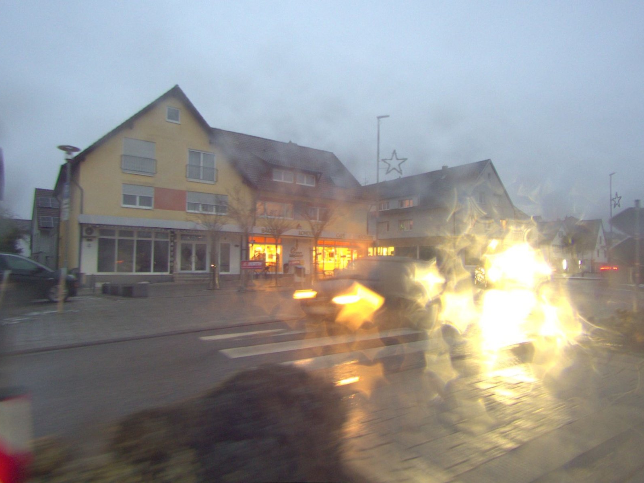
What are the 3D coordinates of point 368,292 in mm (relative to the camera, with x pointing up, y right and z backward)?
(-946, 880, -7661)

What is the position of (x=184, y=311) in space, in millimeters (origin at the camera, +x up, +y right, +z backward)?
(-1524, -3114, -8813)

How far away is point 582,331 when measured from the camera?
6931 millimetres

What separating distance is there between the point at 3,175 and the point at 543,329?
26.7 m

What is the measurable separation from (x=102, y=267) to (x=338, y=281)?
21089 mm

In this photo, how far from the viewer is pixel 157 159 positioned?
25560 mm

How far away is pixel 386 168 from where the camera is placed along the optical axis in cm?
2039

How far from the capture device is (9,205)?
38.8 metres

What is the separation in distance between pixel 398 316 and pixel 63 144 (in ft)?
44.4

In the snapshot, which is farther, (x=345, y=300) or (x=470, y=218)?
(x=470, y=218)

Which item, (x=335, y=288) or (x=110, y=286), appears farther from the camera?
(x=110, y=286)

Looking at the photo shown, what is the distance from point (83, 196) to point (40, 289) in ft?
45.1

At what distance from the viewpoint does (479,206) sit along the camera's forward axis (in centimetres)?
4597

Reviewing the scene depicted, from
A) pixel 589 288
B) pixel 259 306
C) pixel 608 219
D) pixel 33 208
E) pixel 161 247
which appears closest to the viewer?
pixel 608 219

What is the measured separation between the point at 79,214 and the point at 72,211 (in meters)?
4.18

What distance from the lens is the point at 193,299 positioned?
1107 centimetres

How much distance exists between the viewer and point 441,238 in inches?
1801

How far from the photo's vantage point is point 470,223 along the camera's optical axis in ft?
148

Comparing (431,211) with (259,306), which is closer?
(259,306)

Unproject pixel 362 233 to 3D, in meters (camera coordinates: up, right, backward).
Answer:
(0.65, 3.43, -34.82)

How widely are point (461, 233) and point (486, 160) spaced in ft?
30.9

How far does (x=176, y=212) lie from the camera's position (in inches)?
1032

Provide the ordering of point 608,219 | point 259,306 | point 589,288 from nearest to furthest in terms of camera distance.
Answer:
point 608,219, point 259,306, point 589,288
